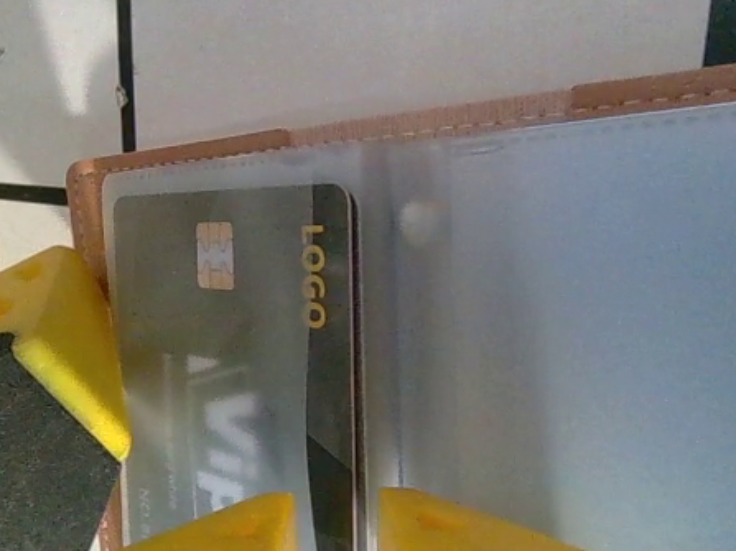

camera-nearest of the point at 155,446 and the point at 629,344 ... the point at 629,344
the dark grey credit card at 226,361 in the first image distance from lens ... 107 millimeters
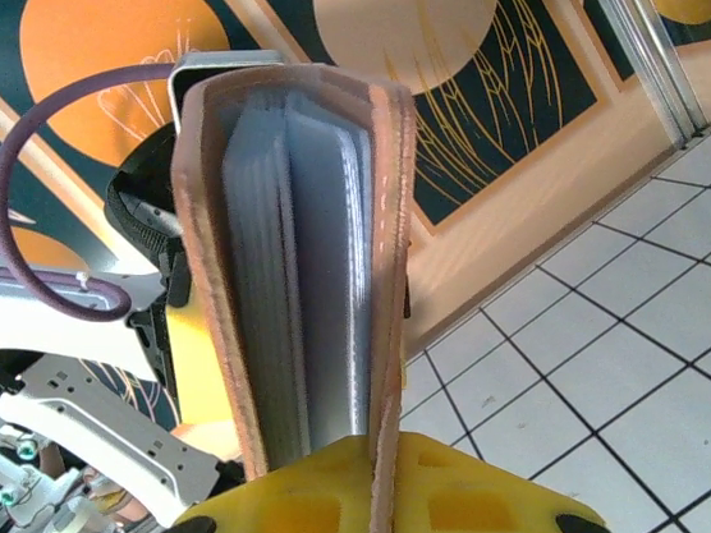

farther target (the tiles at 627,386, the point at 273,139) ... the tiles at 627,386
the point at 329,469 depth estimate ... 76 millimeters
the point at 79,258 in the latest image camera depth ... 719 millimeters
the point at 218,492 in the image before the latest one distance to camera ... 112 millimeters
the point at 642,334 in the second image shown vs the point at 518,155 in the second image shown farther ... the point at 518,155 in the second image shown
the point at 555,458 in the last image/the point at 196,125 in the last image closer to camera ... the point at 196,125 in the last image
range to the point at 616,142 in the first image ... 82 millimeters
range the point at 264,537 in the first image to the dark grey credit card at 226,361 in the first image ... 39 millimeters
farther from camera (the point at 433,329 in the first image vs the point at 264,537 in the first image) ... the point at 433,329 in the first image
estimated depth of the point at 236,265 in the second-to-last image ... 104 millimeters
